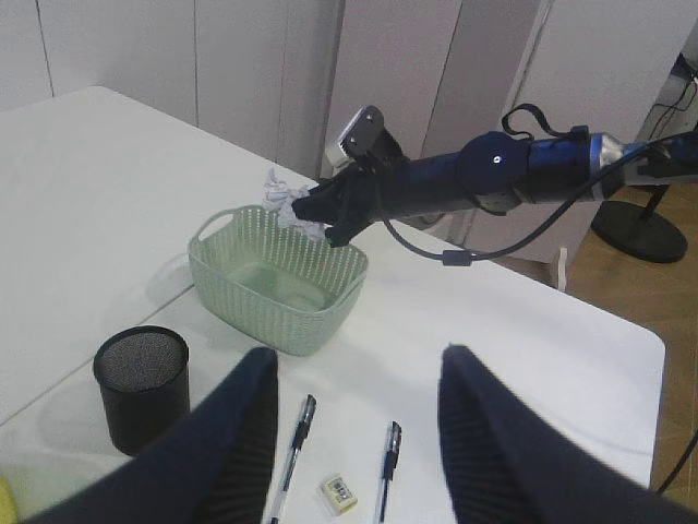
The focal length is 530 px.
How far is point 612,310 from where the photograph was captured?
1.91 meters

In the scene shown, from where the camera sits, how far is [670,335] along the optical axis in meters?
1.85

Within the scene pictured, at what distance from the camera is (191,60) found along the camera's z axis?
1.37 meters

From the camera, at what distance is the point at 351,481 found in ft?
1.79

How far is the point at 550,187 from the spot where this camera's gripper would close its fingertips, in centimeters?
41.1

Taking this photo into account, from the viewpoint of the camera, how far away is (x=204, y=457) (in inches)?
2.99

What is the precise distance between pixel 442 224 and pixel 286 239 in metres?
1.31

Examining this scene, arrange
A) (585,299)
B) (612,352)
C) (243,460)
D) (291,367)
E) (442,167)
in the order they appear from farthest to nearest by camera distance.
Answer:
(585,299)
(612,352)
(291,367)
(442,167)
(243,460)

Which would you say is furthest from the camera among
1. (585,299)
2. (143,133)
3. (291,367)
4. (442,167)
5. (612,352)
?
(585,299)

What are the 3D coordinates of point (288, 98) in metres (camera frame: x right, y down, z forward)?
(-0.209, -0.490, 1.815)

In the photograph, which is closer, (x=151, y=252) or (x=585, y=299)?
(x=151, y=252)

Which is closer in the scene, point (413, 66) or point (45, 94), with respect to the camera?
point (45, 94)

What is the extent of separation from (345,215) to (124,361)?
0.26 metres

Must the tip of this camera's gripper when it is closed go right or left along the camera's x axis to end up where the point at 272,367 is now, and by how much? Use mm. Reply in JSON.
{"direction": "left", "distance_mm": 18}

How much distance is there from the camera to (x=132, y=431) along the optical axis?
1.675ft

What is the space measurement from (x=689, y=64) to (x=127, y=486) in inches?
111.52

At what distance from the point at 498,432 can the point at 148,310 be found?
26.36 inches

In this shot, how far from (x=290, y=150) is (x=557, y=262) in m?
1.05

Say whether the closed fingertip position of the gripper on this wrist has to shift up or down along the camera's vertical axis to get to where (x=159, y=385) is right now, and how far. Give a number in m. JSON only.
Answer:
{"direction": "down", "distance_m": 0.096}

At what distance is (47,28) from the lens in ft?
3.36

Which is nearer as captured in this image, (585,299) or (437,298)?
(437,298)

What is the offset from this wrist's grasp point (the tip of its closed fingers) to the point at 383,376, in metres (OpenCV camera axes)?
(0.038, 0.130, 0.538)

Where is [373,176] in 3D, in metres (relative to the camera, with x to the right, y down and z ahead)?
(0.024, -0.070, 0.557)

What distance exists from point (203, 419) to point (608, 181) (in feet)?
1.48

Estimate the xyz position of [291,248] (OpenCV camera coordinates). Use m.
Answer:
(-0.083, 0.006, 0.758)

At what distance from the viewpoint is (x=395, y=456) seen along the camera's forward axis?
56.8 centimetres

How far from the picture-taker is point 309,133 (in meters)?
2.04
